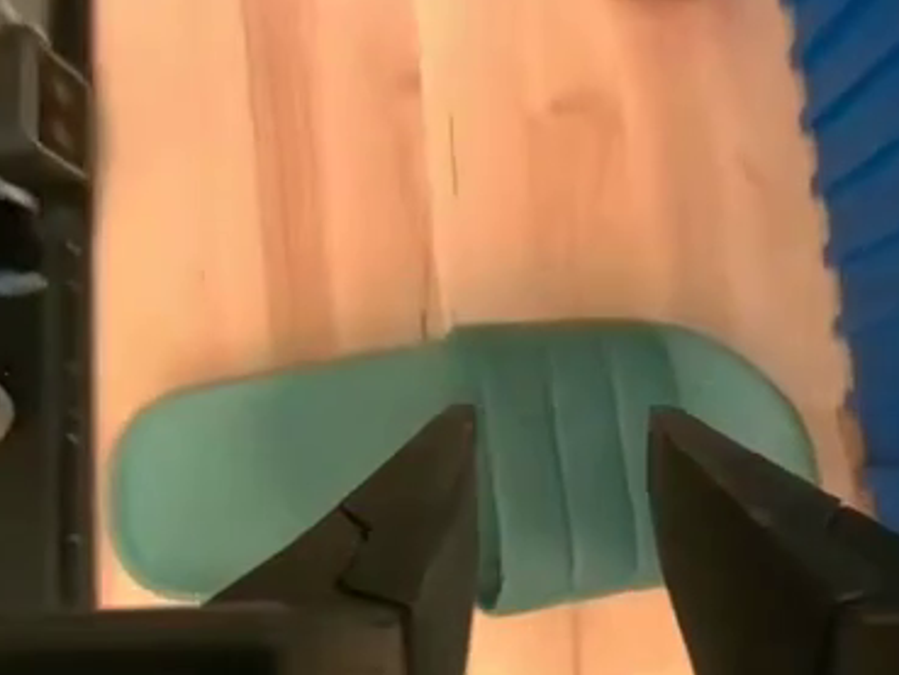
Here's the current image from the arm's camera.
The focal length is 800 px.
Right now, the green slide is 21.3 centimeters from the gripper tips.
